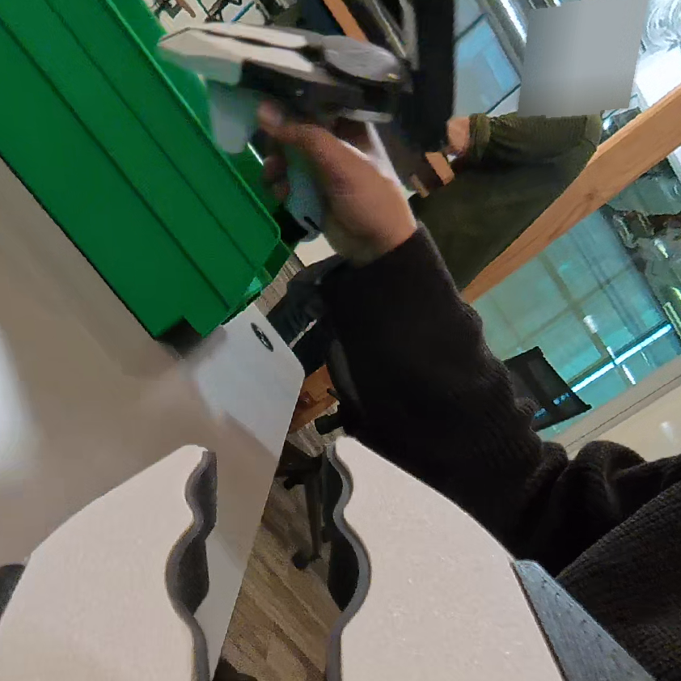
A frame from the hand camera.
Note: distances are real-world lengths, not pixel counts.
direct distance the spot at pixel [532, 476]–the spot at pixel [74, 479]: 36.1 centimeters
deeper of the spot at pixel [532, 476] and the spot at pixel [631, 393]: the spot at pixel [631, 393]
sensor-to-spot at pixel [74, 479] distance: 23.6 centimeters
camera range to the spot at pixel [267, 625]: 171.3 centimeters
